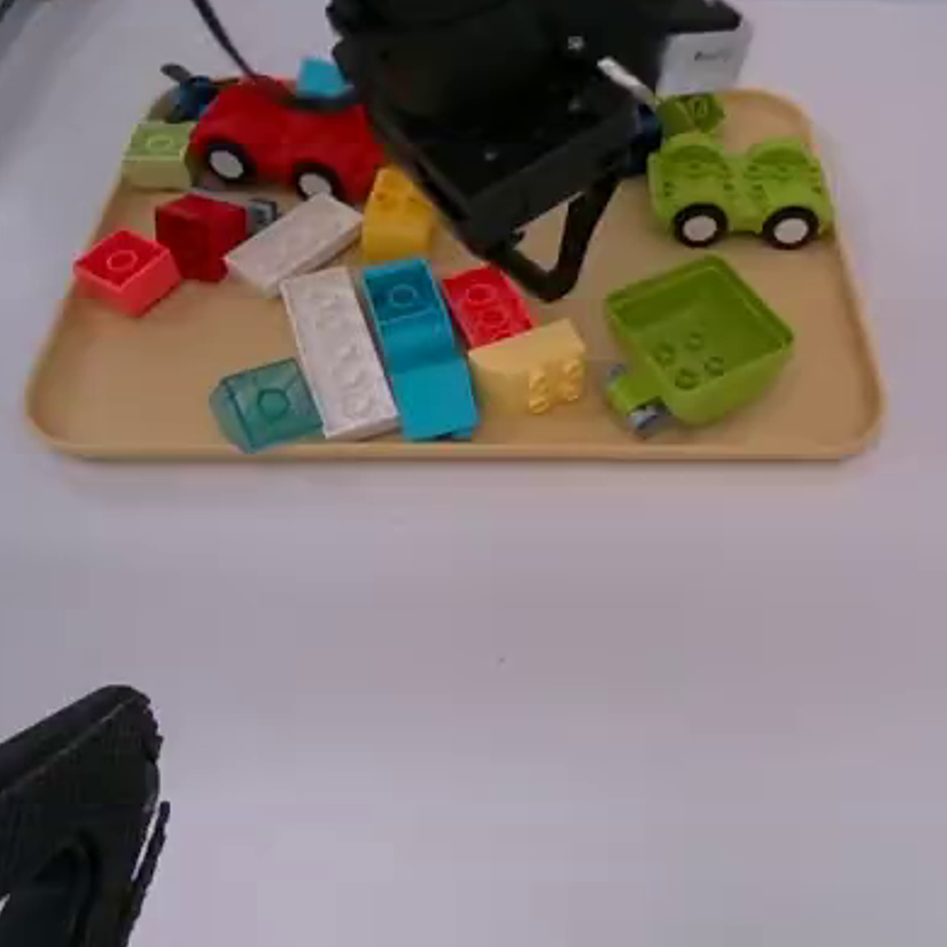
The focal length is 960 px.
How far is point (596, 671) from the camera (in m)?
0.360
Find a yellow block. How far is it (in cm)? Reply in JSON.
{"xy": [535, 370], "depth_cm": 40.8}
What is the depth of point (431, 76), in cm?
28.4
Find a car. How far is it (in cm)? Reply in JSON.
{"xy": [253, 139], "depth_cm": 48.8}
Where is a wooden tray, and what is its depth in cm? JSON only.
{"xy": [117, 387], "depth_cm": 42.6}
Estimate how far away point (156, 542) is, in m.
0.383
